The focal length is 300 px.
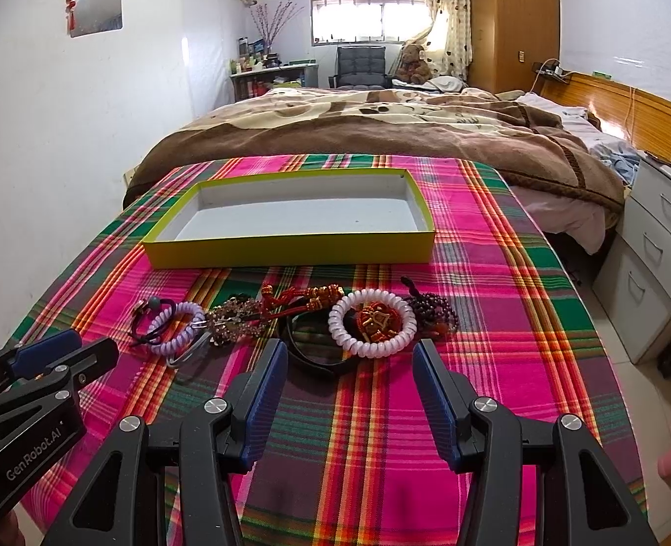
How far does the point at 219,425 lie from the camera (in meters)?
0.071

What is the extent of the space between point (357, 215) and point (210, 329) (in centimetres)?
20.0

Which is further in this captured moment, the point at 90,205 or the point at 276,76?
the point at 276,76

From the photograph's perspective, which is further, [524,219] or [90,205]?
[90,205]

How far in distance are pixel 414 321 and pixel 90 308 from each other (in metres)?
0.303

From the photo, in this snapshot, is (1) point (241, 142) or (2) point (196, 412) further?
(1) point (241, 142)

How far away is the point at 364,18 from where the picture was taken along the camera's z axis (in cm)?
212.8

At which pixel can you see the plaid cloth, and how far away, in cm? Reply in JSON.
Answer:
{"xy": [498, 334], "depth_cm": 19.3}

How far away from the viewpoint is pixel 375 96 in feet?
4.343

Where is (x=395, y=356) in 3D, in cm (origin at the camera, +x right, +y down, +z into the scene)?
(3.8, 5.4, 18.7)

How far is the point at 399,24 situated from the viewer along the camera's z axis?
210.5 centimetres

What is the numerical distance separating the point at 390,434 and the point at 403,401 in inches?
0.90

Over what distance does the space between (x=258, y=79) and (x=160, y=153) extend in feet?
6.944

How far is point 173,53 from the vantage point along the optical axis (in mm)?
1449

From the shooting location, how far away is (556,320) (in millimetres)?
194

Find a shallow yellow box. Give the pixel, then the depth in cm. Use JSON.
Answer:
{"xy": [291, 253], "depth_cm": 25.6}

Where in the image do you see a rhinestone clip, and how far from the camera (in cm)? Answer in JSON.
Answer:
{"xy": [237, 319], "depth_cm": 20.0}

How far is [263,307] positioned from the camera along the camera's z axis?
211 millimetres

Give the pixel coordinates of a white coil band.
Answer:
[372, 324]

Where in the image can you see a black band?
(316, 359)

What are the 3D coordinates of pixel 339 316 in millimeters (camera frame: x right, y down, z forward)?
(2, 27, 187)

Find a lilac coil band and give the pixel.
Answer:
(175,322)

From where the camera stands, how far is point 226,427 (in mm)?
73
